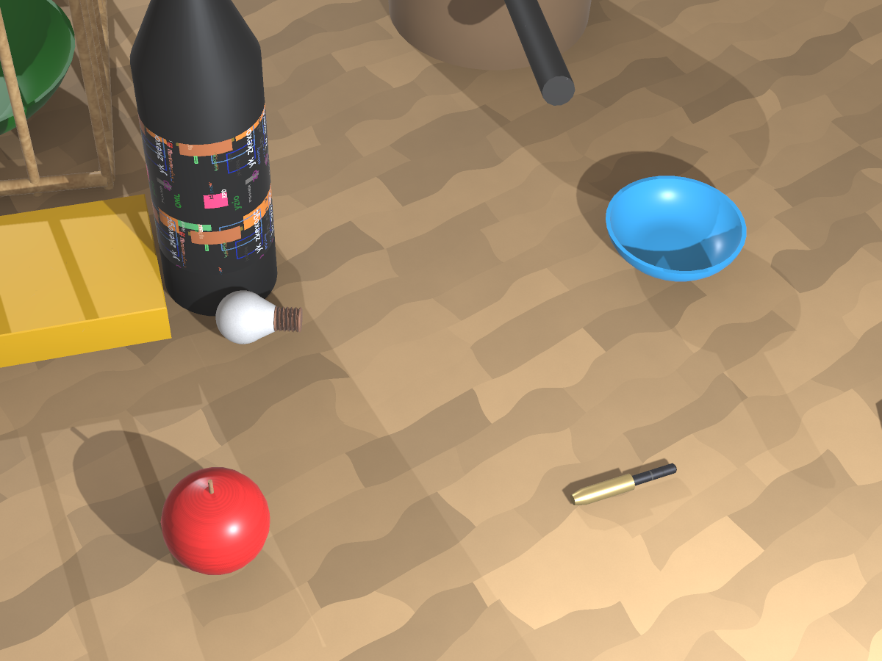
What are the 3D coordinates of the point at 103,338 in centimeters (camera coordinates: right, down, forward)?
(-21.6, 0.5, 93.7)

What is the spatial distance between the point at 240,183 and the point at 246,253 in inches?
2.37

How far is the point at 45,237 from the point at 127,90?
0.637ft

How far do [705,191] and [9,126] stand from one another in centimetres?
49.4

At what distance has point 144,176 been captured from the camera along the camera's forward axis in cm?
105.5

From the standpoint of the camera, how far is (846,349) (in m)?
0.967

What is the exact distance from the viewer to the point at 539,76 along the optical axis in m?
0.961

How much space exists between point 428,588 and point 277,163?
1.228ft

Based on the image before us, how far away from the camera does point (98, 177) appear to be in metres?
1.036

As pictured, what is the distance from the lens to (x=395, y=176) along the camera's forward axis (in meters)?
1.064

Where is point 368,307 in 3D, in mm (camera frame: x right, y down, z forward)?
(-48, -15, 978)

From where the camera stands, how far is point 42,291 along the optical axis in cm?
93.7

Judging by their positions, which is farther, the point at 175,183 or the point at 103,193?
the point at 103,193

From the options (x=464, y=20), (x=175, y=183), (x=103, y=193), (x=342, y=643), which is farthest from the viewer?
(x=464, y=20)

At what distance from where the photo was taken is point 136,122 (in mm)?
1095

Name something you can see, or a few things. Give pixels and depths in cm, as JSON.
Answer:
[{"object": "plug", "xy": [618, 485], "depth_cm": 87.6}, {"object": "bulb", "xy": [253, 317], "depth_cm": 93.0}]

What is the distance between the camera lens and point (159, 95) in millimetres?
834

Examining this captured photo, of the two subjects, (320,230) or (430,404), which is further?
(320,230)
